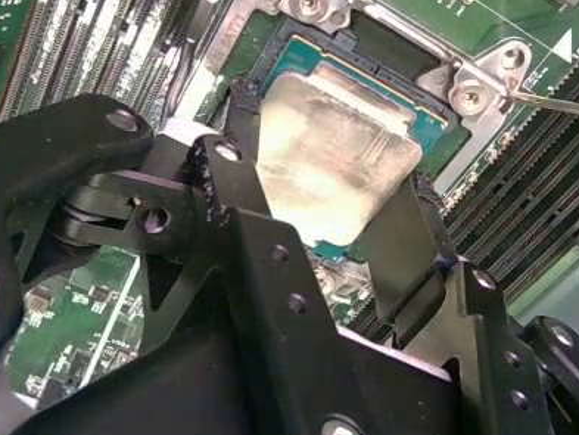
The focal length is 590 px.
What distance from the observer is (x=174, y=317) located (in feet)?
0.319

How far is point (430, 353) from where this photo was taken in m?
0.108

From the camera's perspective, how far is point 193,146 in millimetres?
114

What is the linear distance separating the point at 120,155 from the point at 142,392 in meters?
0.047

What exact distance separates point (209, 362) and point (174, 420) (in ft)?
0.034

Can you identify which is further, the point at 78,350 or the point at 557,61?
the point at 78,350

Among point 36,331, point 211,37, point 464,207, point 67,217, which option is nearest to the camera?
point 67,217

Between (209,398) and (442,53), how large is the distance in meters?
0.102

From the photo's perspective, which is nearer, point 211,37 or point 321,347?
point 321,347

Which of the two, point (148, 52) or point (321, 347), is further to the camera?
point (148, 52)

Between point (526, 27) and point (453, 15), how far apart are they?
18mm

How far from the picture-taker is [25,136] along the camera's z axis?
0.087m

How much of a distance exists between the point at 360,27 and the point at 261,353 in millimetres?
91

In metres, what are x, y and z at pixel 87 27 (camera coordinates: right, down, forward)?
(-0.048, -0.045, 0.135)

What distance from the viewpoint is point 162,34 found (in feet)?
0.450

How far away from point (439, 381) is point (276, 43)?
85 millimetres

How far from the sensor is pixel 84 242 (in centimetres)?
9.8

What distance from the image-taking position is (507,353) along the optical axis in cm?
9.6

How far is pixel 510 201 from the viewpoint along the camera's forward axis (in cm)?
16.5

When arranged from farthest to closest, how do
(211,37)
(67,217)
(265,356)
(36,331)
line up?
(36,331), (211,37), (67,217), (265,356)

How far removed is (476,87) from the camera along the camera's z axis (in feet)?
0.459

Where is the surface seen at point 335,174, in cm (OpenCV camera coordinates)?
(1.2, -1.1, 15.0)

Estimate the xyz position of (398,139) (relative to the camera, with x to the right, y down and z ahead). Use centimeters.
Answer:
(2.7, -1.9, 14.3)
